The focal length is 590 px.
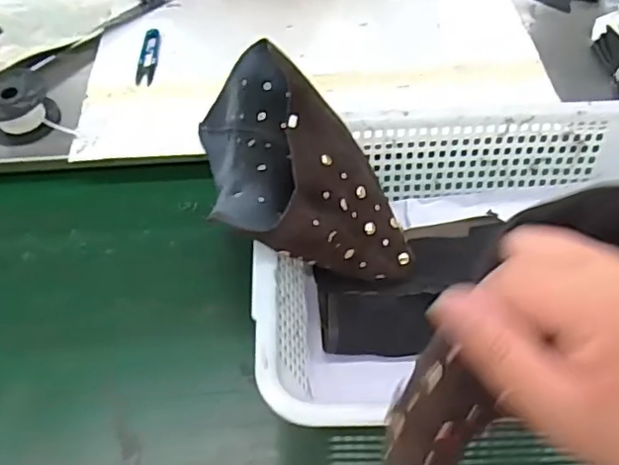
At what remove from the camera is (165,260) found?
614 millimetres

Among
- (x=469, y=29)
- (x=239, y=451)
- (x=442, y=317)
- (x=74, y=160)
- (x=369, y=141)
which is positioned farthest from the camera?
(x=469, y=29)

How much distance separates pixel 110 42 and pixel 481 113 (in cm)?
48.0

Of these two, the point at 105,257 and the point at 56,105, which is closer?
the point at 105,257

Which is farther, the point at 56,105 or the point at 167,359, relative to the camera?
the point at 56,105

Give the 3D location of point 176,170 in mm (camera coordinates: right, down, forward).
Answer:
(-157, -73, 697)

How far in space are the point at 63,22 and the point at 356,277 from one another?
58.2cm

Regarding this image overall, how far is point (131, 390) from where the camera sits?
545 millimetres

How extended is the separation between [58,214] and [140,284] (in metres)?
0.14

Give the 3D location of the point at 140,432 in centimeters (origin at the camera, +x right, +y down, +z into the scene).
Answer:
(-14.9, 17.7, 52.4)

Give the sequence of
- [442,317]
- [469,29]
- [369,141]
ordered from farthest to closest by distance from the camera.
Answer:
[469,29] → [369,141] → [442,317]

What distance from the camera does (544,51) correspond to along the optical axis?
768 mm

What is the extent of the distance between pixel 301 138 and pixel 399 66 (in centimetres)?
28.7

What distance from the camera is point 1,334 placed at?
575mm

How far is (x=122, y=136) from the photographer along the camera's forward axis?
0.68 metres

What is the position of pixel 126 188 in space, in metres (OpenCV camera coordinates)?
(-0.211, -0.051, 0.680)

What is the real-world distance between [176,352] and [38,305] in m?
0.15

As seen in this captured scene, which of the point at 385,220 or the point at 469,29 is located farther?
the point at 469,29

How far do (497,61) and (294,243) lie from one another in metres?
0.41

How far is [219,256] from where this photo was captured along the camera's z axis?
614 millimetres

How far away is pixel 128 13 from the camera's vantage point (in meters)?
0.81

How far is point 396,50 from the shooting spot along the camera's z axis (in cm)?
75.3

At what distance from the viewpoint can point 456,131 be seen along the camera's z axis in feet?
1.91
